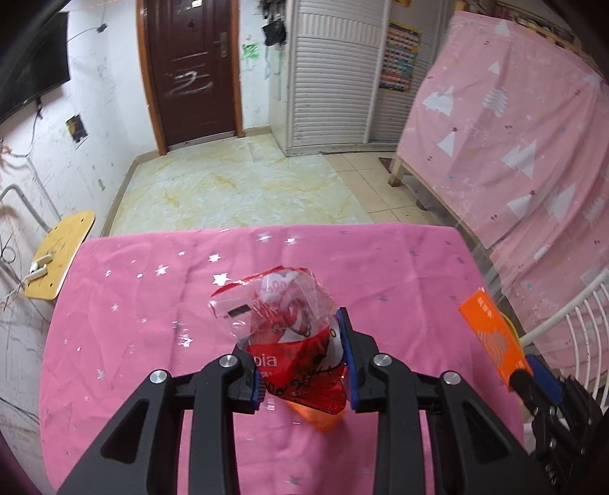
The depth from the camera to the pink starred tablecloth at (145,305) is 19.9 cm.
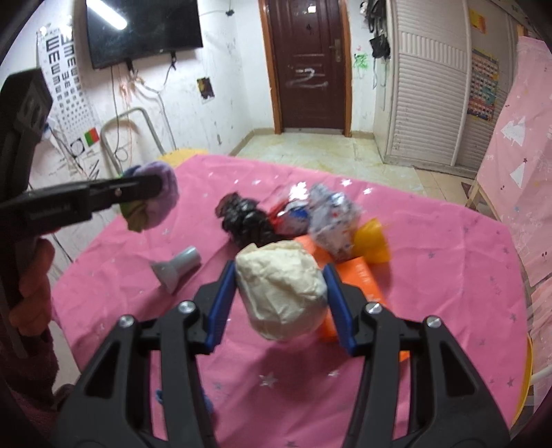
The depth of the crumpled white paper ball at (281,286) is 9.7 cm.
